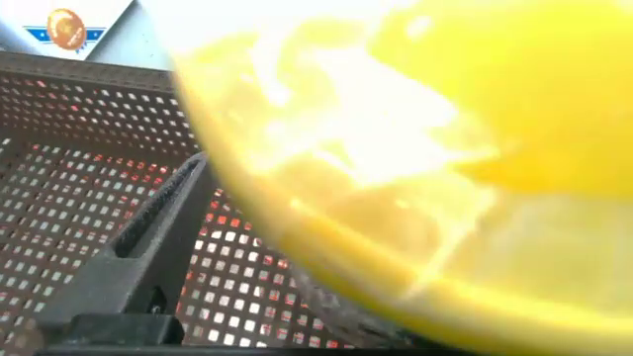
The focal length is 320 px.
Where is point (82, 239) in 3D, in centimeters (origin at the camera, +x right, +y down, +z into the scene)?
(-20.5, 5.4, 28.3)

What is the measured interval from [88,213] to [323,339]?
234 mm

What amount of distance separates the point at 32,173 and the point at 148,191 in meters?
0.128

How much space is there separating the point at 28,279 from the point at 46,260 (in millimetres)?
18

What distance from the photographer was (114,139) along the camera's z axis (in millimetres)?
298

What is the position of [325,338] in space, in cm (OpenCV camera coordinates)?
(0.5, 11.3, 23.1)

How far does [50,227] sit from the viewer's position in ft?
0.953

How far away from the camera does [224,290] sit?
25.4 cm

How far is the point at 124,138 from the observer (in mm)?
294

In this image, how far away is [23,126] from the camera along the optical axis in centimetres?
31.2

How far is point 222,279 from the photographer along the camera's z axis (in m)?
0.257

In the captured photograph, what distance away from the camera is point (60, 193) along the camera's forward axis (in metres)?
0.304

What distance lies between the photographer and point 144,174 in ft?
0.995

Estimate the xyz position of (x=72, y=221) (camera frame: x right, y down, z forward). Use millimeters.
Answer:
(-220, 39, 292)

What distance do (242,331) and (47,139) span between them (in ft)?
0.886

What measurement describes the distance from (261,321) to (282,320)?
0.62 inches

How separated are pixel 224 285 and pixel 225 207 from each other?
63mm

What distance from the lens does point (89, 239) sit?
0.282 metres
